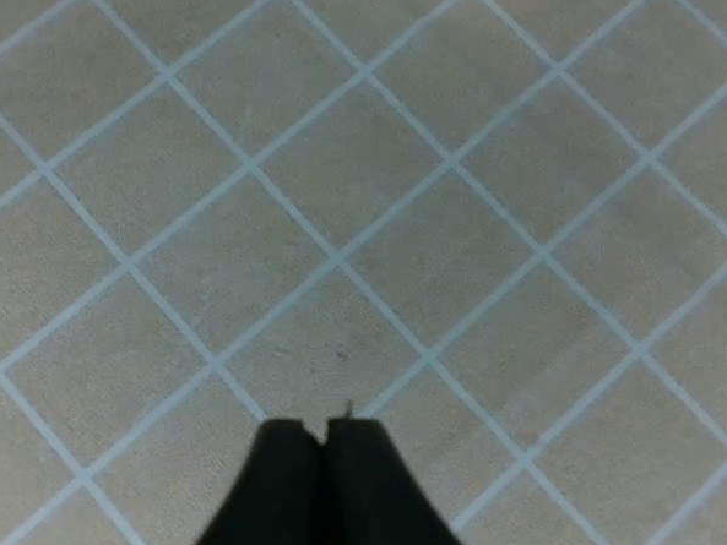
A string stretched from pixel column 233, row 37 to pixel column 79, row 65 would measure 5 centimetres.
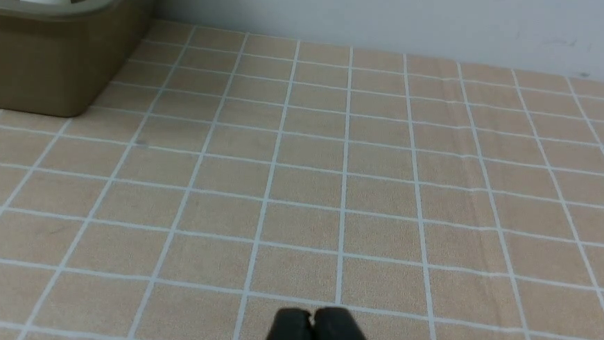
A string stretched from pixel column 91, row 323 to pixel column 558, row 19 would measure 45 centimetres.
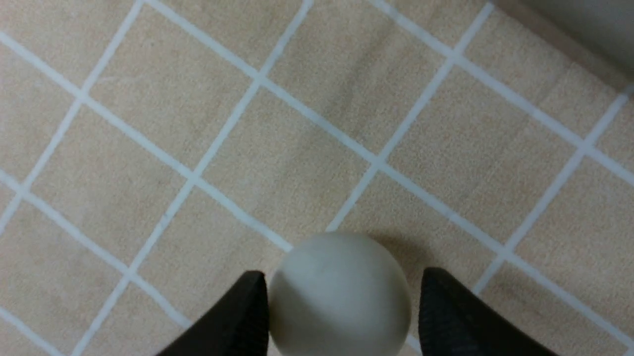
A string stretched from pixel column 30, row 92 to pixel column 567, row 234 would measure 18 centimetres.
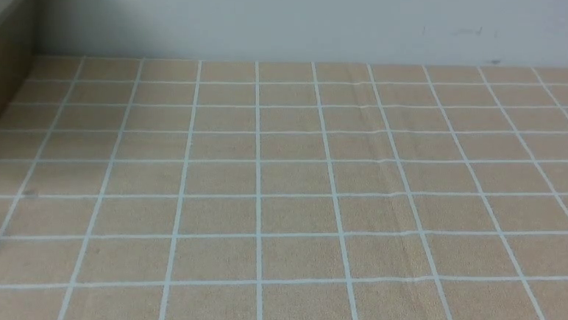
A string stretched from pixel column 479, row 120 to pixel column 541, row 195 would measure 10 centimetres.
